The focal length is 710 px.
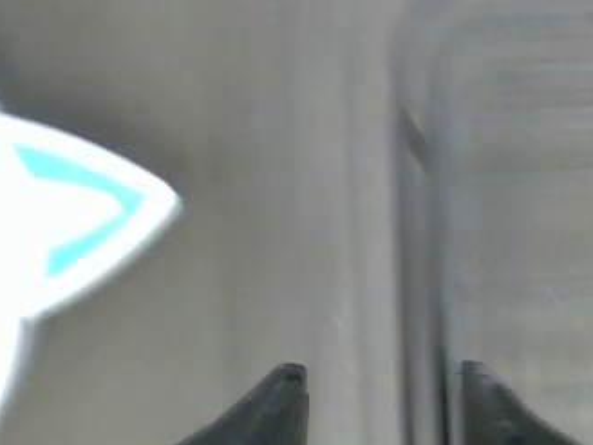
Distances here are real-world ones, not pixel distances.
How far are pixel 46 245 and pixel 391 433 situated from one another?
113mm

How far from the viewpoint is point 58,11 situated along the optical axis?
0.707 feet

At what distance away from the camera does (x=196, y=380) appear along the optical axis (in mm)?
217

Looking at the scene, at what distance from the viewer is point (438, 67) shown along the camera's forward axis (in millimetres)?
206

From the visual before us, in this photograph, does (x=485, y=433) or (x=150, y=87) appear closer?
(x=485, y=433)

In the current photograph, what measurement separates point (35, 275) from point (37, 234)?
11mm

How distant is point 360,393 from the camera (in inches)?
8.37

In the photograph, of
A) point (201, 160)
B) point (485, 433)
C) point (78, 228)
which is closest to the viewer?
point (485, 433)

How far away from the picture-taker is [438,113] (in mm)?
207

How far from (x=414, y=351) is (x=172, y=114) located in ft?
0.33

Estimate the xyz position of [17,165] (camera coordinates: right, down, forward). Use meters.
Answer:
(-0.070, -0.014, 0.189)

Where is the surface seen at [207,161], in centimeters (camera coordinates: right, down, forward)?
(-2.6, -1.7, 21.3)

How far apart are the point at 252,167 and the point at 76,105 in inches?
2.11

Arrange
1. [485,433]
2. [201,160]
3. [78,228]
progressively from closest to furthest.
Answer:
[485,433]
[78,228]
[201,160]

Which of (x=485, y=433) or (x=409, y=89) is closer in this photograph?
(x=485, y=433)

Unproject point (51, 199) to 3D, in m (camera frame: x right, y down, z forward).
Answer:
(-0.063, -0.005, 0.192)

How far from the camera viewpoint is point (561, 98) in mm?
203

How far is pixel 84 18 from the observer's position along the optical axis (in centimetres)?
21.5

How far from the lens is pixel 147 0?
213mm

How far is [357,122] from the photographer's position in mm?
209

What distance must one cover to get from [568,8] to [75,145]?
5.58 inches

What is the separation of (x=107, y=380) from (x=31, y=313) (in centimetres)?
3.7
